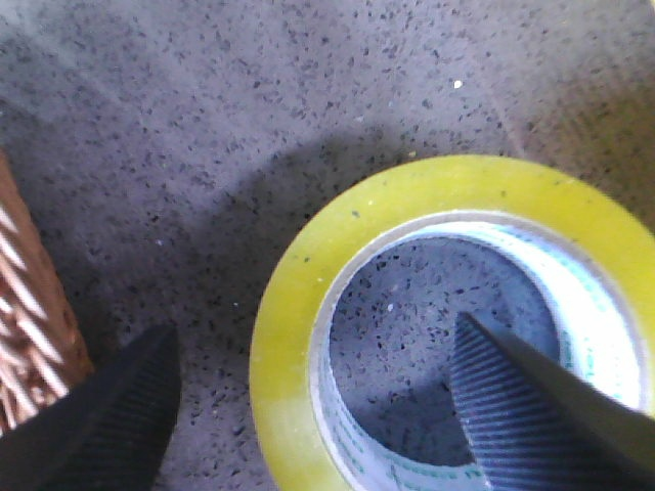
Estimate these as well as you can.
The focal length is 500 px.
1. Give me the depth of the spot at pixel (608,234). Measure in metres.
0.125
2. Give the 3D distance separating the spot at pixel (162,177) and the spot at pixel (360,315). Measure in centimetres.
8.8
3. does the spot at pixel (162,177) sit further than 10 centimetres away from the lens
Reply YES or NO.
YES
